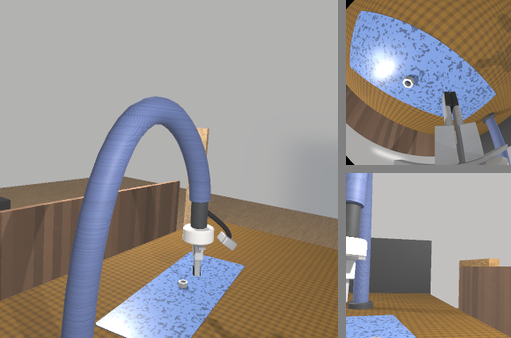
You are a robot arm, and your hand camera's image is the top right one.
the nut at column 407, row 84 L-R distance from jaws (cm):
9 to the left
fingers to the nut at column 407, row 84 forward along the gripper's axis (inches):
3
